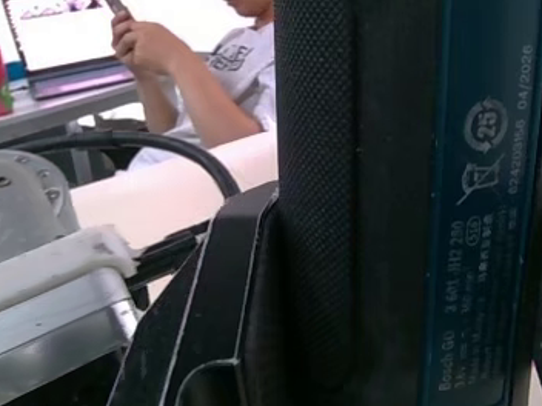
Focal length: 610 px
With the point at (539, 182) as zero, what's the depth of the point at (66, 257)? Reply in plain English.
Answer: It's 7.3 cm farther away.
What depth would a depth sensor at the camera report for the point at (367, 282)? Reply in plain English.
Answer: 7.2 cm.
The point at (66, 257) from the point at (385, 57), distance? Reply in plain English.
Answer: Just about 10.1 cm.
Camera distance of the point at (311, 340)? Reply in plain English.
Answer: 7.8 cm or so.
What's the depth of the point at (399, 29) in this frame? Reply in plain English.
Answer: Roughly 6.1 cm.
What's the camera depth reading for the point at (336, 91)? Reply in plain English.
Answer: 6.5 cm from the camera.
